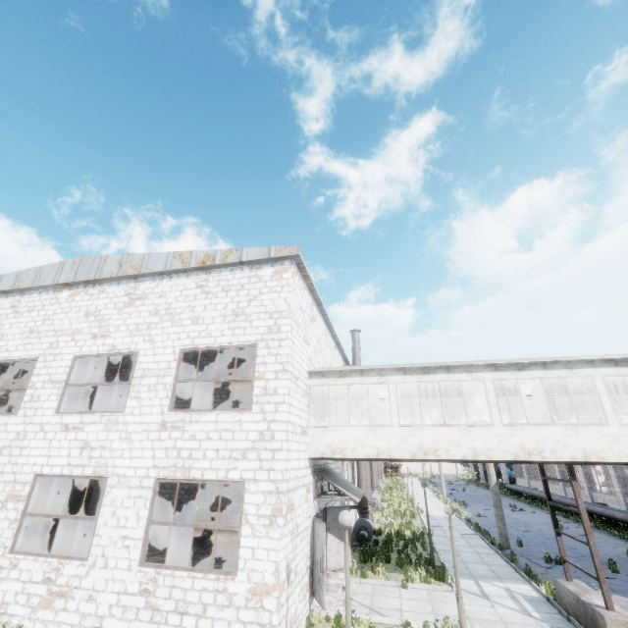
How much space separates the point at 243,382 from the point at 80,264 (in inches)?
420

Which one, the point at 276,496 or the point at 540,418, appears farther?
the point at 540,418

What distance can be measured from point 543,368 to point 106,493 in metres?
14.4

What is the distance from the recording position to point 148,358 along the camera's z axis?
11.0m

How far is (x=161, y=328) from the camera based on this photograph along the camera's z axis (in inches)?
449

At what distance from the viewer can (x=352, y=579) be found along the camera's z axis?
12391mm

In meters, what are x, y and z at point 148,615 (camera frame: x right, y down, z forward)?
(-4.17, 7.60, 7.91)

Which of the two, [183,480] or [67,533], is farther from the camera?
[67,533]

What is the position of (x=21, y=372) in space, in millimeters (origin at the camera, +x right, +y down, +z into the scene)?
(-17505, 3489, 18766)

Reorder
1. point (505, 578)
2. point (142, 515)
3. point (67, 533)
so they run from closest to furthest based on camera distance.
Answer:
point (142, 515)
point (505, 578)
point (67, 533)

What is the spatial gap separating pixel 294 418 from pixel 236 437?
71.8 inches

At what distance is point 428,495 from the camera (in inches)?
1560

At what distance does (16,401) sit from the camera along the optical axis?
1839 centimetres

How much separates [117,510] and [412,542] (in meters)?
15.9

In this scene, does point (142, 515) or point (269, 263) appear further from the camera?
point (269, 263)

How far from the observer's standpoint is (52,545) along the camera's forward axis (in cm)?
1534

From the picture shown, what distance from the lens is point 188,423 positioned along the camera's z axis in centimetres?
972

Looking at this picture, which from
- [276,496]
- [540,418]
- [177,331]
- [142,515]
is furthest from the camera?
[540,418]

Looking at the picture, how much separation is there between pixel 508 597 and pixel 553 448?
6.29 m

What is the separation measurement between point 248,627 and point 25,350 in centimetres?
1261

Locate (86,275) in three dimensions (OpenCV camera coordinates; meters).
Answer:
(-9.38, -1.60, 12.96)

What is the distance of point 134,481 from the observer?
937 centimetres

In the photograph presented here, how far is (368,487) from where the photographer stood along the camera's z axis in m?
22.5
